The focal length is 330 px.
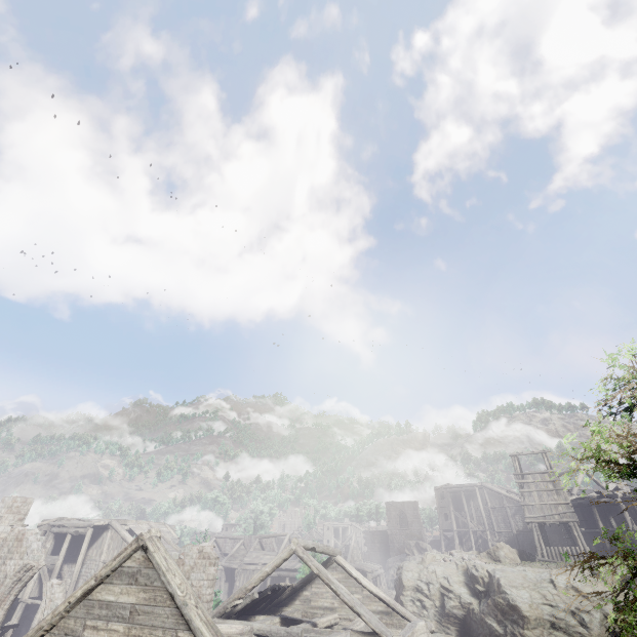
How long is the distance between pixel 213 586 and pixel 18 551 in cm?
1284

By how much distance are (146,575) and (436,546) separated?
61893mm

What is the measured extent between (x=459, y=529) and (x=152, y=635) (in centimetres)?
5134

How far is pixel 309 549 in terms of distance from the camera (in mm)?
16956

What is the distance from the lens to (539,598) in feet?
66.2

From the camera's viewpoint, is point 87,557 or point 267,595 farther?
point 87,557

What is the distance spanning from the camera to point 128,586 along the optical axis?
8.34 metres

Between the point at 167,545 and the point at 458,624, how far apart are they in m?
26.8

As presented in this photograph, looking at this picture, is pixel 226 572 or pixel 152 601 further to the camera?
pixel 226 572

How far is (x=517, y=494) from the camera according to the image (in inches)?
1933

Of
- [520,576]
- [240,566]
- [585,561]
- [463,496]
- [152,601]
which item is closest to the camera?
[585,561]

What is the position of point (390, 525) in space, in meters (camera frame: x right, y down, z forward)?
(13.22, 38.56, 60.83)

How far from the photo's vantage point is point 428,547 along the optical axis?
45.3 metres

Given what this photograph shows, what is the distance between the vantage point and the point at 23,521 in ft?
71.2

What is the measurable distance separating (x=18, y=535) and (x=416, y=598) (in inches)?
1074

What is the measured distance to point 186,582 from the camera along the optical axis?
801 centimetres

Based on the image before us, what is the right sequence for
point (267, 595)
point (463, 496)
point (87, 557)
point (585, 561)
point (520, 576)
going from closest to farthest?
point (585, 561), point (267, 595), point (520, 576), point (87, 557), point (463, 496)

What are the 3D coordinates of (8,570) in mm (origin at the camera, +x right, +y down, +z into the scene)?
(-18494, 15132, 19426)

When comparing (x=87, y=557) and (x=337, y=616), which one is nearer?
(x=337, y=616)

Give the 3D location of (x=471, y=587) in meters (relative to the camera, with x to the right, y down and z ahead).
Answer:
(10.68, 18.91, 23.09)

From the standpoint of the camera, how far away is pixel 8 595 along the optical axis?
18745 mm

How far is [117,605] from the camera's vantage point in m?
8.20

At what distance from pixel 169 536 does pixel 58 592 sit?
60.4 feet
